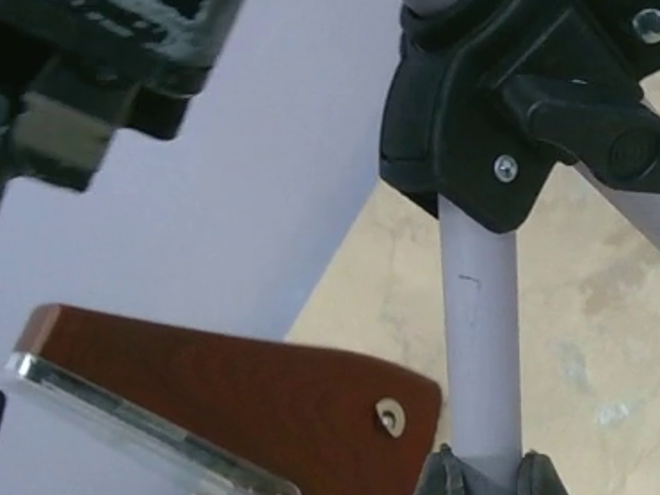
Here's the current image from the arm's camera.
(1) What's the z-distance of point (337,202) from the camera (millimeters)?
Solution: 640 mm.
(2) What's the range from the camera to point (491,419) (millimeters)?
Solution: 125 mm.
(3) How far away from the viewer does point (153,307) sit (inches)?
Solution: 24.1 in.
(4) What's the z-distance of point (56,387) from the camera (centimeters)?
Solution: 35.4 cm.
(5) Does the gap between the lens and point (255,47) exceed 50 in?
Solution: No.
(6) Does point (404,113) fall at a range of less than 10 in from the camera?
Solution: Yes.
